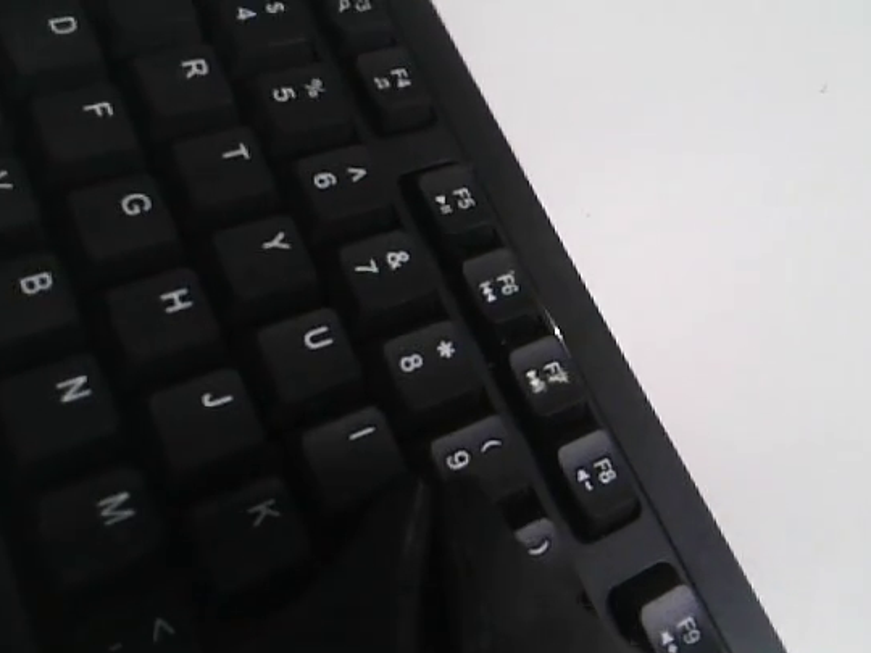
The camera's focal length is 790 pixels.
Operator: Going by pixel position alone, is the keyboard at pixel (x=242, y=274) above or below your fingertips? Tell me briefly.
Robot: In the photo, the keyboard at pixel (x=242, y=274) is above the fingertips.
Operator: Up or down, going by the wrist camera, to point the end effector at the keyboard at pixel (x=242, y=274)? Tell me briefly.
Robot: Direction: up.
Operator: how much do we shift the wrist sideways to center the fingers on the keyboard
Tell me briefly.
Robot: Roughly 32 millimeters left.
